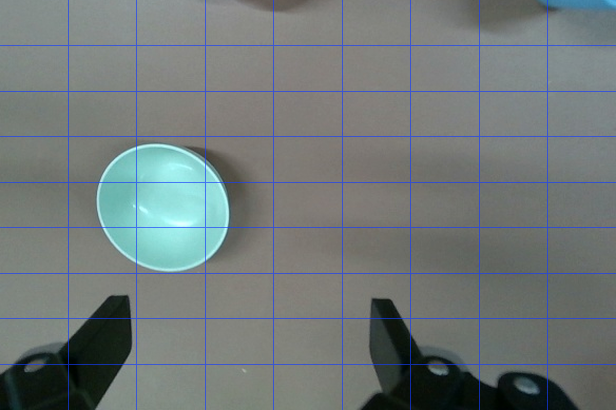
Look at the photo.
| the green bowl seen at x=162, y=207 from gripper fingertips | 32 cm. |
